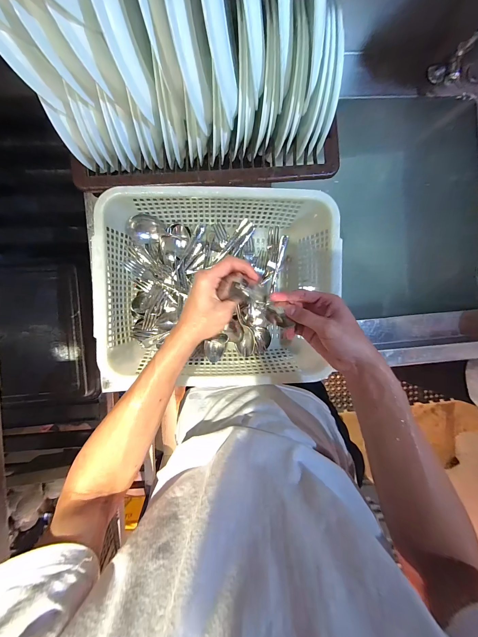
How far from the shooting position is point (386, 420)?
0.326m

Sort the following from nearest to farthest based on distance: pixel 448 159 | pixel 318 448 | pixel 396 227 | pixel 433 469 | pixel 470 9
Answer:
pixel 433 469, pixel 318 448, pixel 470 9, pixel 448 159, pixel 396 227

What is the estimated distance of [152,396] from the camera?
0.326 m

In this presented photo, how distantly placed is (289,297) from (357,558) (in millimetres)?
272

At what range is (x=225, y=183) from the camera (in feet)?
1.473

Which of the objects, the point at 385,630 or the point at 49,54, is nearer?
the point at 385,630

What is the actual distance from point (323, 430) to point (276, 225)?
404 mm

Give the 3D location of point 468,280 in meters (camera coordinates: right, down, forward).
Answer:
(0.564, -0.099, 0.662)

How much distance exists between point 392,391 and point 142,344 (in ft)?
1.426

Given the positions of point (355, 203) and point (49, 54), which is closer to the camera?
point (49, 54)

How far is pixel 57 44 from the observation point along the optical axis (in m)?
0.271

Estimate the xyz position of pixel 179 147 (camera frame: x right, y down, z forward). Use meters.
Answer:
(-0.102, -0.292, 0.410)

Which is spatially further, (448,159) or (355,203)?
(355,203)

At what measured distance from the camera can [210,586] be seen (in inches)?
8.06

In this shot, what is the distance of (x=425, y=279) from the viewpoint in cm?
74.7

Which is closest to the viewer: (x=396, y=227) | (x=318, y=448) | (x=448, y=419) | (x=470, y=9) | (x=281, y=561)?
(x=281, y=561)

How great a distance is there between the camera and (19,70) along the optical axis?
0.280 m

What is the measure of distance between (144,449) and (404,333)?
611mm

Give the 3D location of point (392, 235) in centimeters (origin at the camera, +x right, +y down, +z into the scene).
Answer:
(48.1, -26.9, 82.0)

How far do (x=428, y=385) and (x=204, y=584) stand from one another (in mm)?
1031

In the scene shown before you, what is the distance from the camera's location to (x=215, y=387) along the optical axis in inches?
20.93

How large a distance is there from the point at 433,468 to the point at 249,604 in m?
0.245

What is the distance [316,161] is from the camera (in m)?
0.456
